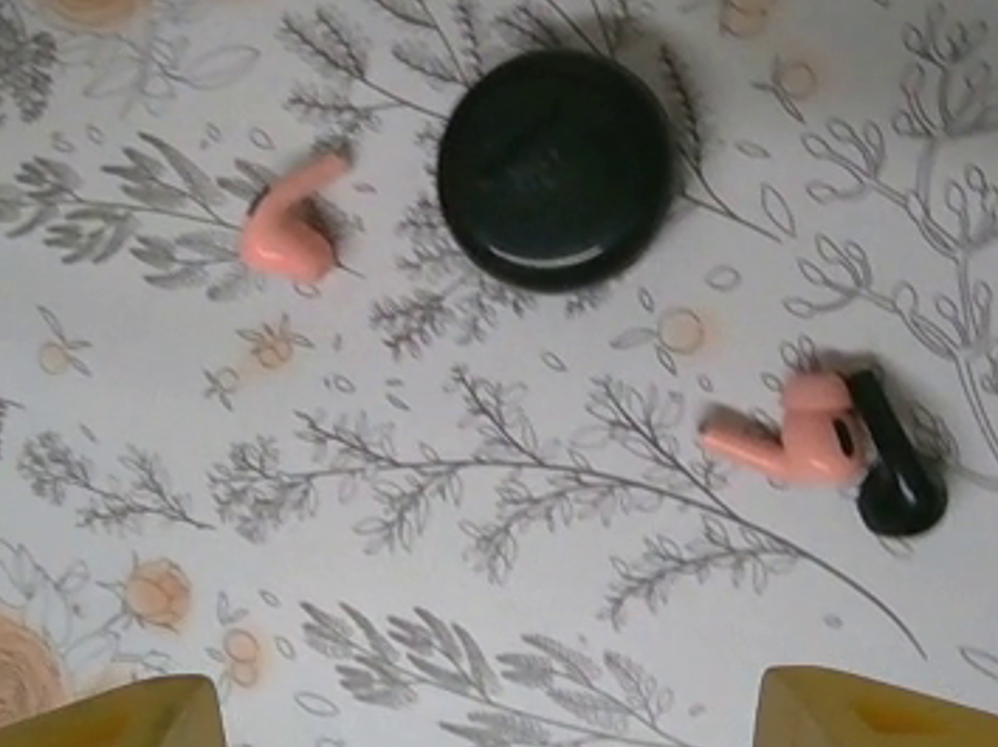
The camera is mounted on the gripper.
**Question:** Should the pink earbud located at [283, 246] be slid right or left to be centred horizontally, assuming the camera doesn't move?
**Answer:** Right.

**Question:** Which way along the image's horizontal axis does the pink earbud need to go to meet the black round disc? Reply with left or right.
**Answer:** Right.

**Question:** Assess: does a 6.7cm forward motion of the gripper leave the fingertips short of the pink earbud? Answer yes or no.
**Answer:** Yes.

